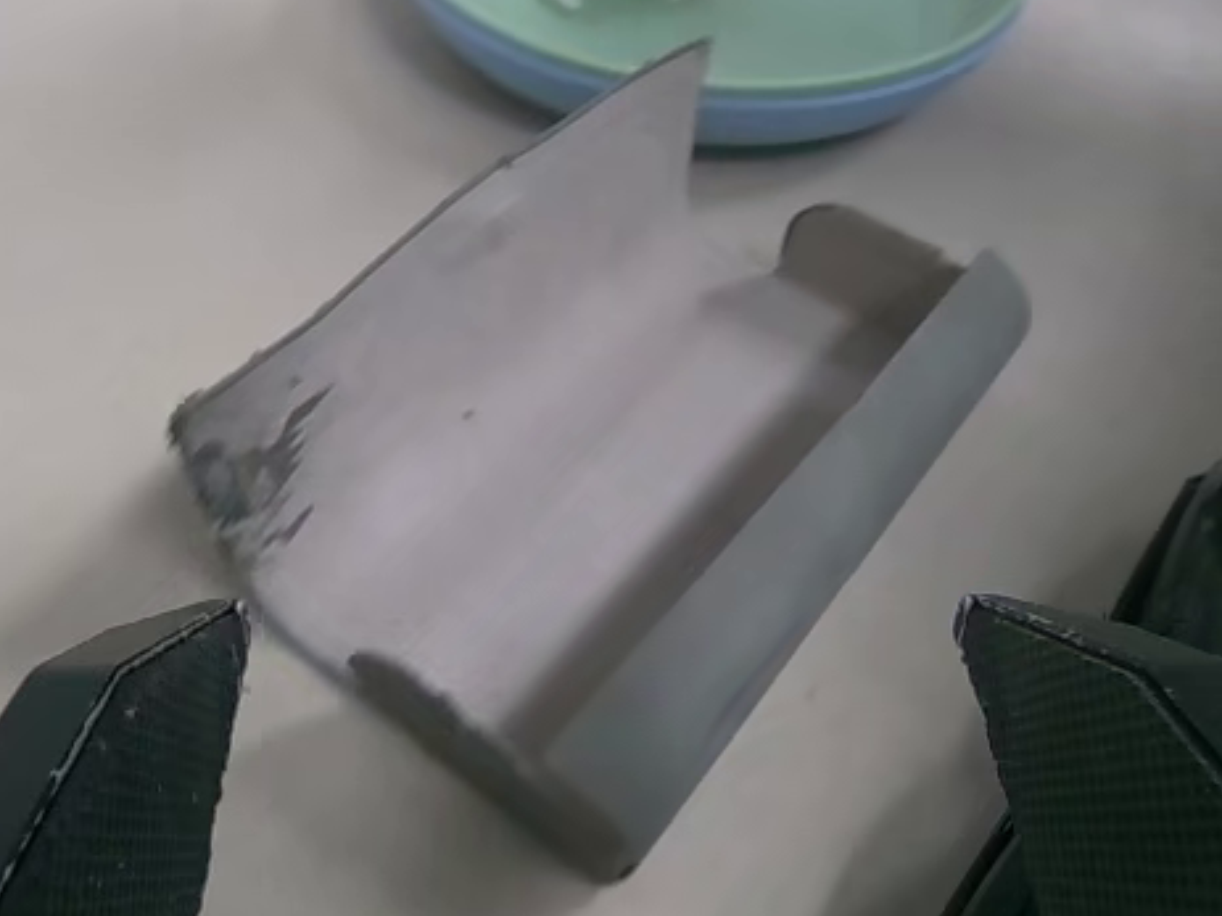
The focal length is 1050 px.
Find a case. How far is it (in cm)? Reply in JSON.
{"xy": [647, 542], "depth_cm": 21.0}
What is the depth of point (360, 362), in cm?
19.2
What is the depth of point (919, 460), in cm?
20.0
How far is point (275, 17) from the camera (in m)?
0.330
